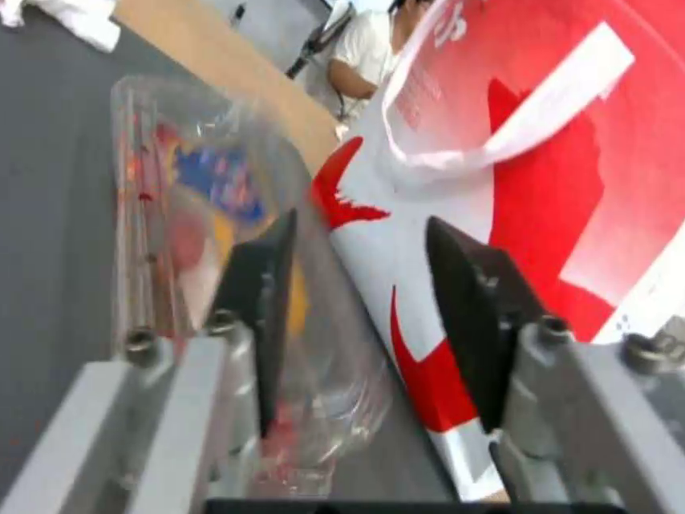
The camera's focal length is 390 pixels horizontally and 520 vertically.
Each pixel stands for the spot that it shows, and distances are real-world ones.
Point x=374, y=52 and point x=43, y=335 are 209.7 centimeters apart.
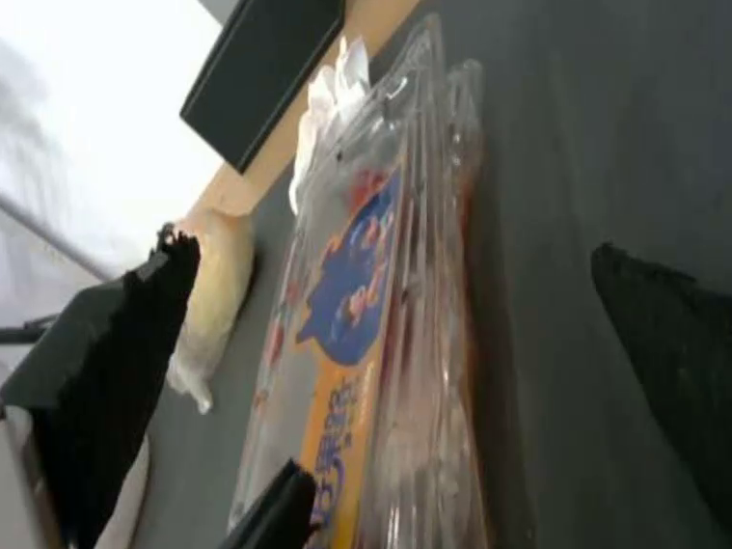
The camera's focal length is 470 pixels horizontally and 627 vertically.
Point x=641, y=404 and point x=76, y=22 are 80.6 centimeters apart.
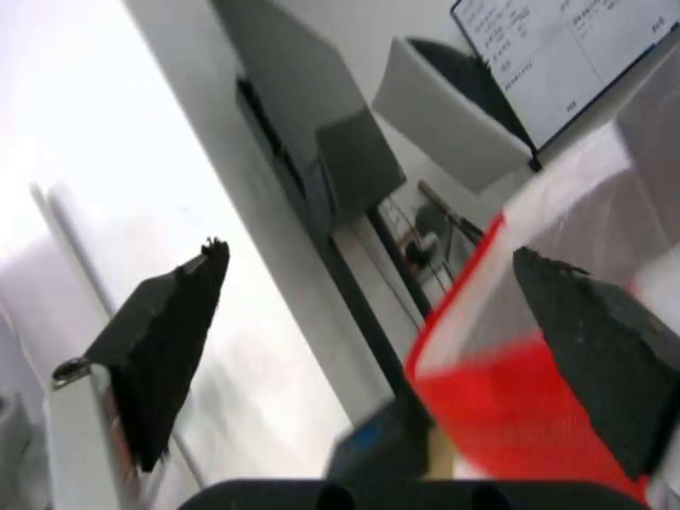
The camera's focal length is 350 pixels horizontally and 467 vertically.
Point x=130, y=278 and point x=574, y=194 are 110.8 centimeters apart.
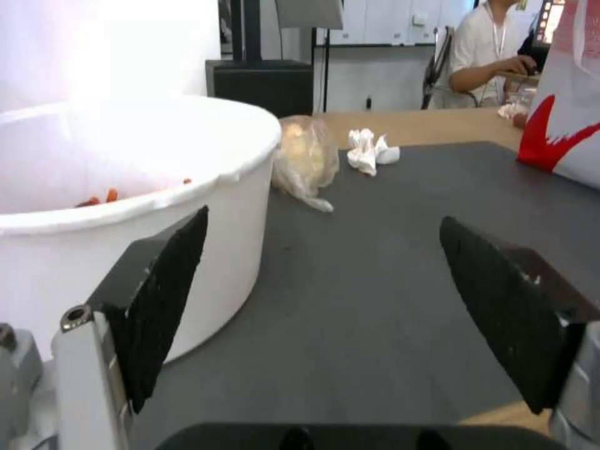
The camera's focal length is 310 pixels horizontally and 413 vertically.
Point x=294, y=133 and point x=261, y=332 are 20.3 centimeters apart.
